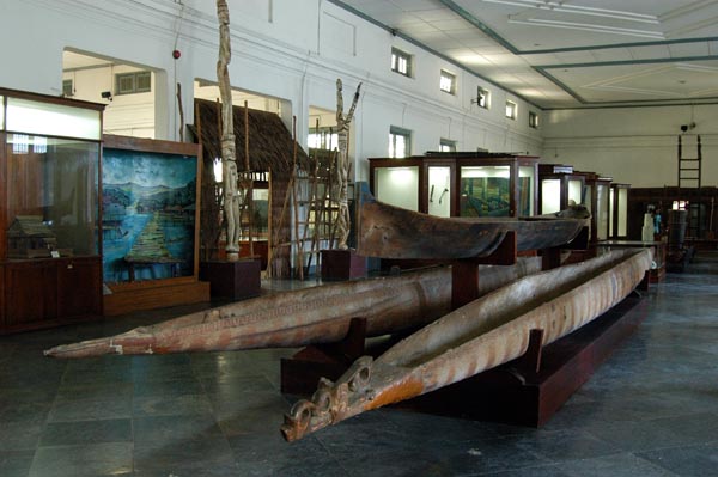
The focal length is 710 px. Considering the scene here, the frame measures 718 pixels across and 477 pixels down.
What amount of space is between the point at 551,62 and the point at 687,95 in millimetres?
8084

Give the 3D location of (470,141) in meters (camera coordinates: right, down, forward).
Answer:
(3.39, -2.94, 21.59)

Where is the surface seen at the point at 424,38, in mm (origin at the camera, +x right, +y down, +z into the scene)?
(1580, -4840, 17250)

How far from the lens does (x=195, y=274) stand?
981 cm

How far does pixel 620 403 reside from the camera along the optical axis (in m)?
4.85

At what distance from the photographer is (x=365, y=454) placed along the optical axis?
3.77 m

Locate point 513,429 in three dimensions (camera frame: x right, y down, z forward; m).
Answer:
(0.92, 1.14, 4.23)

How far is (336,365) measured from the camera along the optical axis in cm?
475

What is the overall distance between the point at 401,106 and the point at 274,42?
18.0 feet

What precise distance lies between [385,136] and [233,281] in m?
7.80

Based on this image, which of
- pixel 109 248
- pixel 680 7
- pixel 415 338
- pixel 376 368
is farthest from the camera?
pixel 680 7

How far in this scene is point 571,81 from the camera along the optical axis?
23.2m

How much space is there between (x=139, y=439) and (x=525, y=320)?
2393 mm

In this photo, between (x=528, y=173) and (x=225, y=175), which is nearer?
(x=225, y=175)

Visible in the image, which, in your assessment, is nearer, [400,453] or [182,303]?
[400,453]

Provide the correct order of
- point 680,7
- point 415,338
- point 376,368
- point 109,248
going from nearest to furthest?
point 376,368, point 415,338, point 109,248, point 680,7

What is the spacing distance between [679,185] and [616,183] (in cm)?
236

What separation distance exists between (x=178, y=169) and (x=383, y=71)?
7.63m

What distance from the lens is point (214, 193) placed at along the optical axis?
36.2 feet

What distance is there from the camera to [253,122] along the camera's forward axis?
12.4 meters

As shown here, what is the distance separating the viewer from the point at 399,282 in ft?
17.9

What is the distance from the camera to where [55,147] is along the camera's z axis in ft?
25.1
